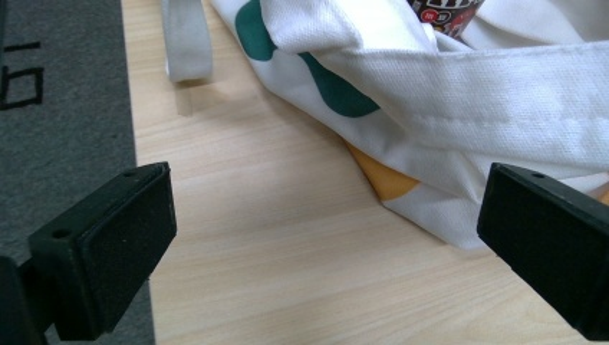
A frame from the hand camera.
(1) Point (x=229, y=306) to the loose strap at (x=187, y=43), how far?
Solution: ~13.9 cm
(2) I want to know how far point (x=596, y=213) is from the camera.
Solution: ~6.4 cm
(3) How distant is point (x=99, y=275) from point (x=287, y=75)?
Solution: ~14.3 cm
